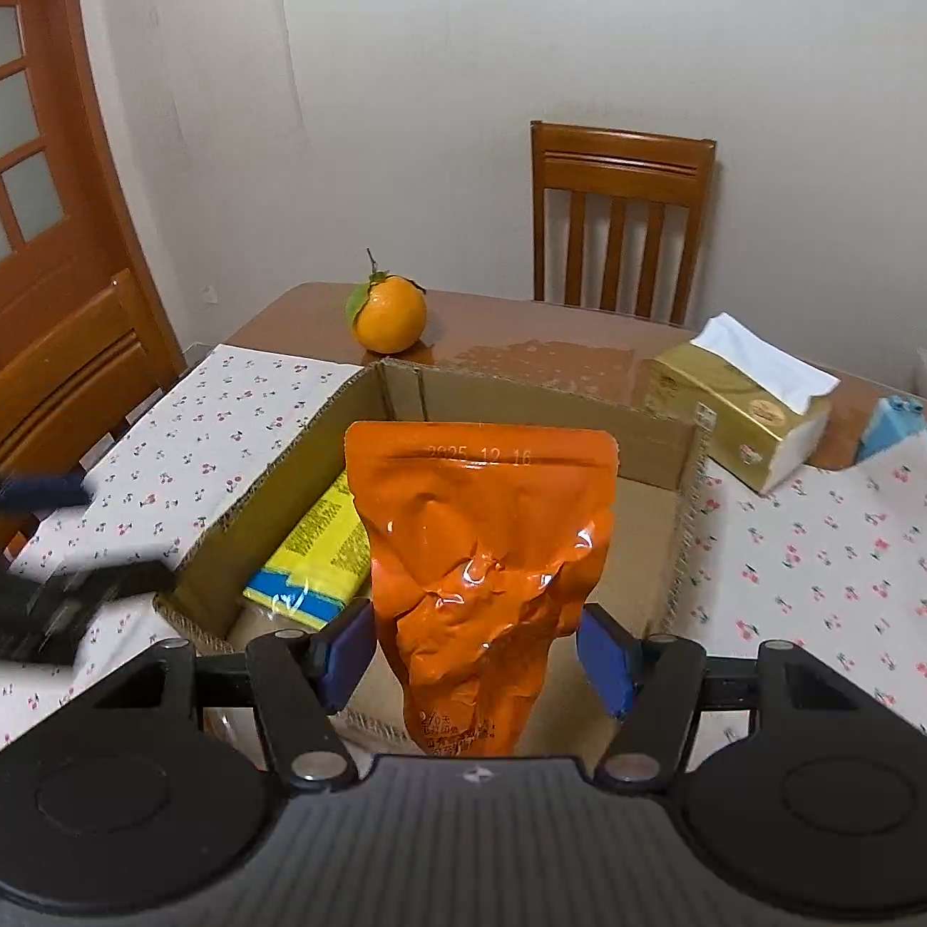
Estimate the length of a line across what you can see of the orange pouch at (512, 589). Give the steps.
Actual span ≈ 5.5 cm
Edges: (372, 588), (590, 591)
Span in pixels = √((590 − 372)² + (591 − 588)²) = 218 px
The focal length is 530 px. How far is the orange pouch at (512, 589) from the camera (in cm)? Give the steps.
Distance from the camera = focal length × actual span / span in pixels = 530 × 5.5 / 218 = 13.4 cm
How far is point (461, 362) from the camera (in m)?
0.520
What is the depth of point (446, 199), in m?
1.174
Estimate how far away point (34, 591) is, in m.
0.125
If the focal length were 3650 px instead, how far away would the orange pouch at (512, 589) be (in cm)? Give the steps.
Distance from the camera = focal length × actual span / span in pixels = 3650 × 5.5 / 218 = 92.1 cm
